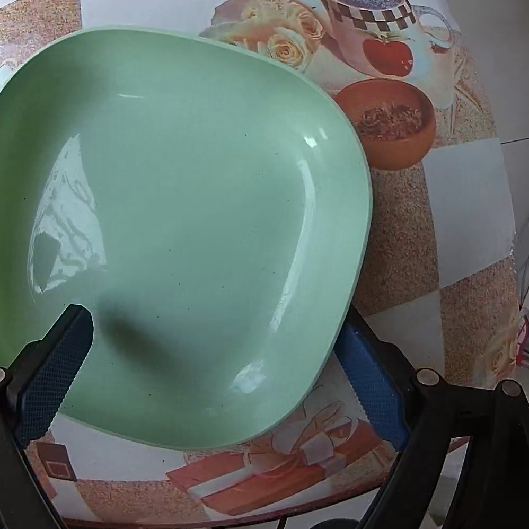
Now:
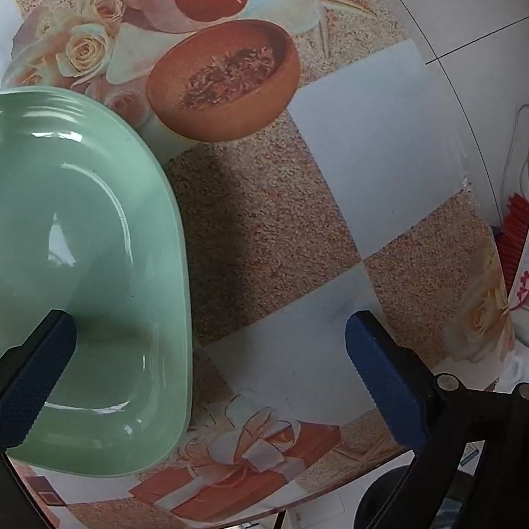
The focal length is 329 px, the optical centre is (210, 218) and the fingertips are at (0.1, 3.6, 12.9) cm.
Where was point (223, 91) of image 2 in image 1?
[386, 131]
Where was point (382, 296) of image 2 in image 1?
[445, 322]
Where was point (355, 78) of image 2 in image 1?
[466, 154]
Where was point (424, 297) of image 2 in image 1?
[469, 331]
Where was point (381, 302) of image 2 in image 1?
[443, 328]
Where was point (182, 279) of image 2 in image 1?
[355, 268]
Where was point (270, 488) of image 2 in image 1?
[307, 483]
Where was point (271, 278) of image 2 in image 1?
[380, 285]
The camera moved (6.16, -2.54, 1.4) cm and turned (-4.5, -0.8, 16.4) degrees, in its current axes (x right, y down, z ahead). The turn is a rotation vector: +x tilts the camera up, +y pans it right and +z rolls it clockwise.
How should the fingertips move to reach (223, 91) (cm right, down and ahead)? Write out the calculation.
Same point in image 1: (386, 131)
Lens distortion: too large to triangulate
Depth ≈ 11.2 cm
Right of the camera ≈ 0.5 cm
Down from the camera ≈ -4.6 cm
Offset = (right, down, depth) - fingertips = (0.5, -4.6, 11.2) - (0.1, 3.6, 12.9) = (0.4, -8.2, -1.7) cm
Between the fingers? no
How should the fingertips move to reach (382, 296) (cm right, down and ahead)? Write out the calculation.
Same point in image 1: (445, 322)
Lens distortion: too large to triangulate
Depth ≈ 12.0 cm
Right of the camera ≈ 7.1 cm
Down from the camera ≈ 3.2 cm
Offset = (right, down, depth) - fingertips = (7.1, 3.2, 12.0) - (0.1, 3.6, 12.9) = (7.0, -0.4, -0.9) cm
Between the fingers? no
